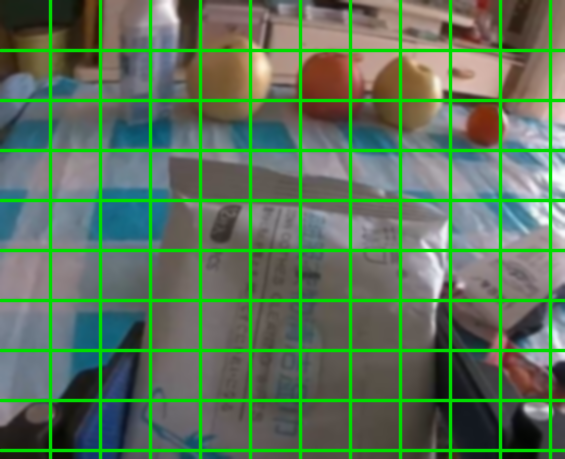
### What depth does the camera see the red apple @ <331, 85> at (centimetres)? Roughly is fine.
40

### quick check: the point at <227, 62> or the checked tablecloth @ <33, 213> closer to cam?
checked tablecloth @ <33, 213>

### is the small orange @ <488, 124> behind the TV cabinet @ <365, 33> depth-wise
No.

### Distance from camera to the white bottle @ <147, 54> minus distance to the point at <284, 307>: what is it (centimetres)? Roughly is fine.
22

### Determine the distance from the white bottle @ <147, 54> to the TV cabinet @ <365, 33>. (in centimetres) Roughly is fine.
123

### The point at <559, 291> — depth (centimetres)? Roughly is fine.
26

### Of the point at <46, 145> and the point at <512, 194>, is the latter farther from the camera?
Yes.

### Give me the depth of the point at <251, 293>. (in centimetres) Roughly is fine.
11

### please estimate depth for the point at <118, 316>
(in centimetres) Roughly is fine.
22

